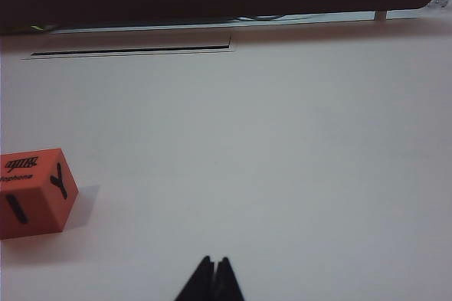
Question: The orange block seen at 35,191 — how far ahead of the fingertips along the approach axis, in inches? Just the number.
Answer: 5.4

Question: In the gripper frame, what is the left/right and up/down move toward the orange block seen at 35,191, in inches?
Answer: left: 6.1, then down: 3.6

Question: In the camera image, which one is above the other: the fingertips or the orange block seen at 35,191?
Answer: the orange block seen at 35,191

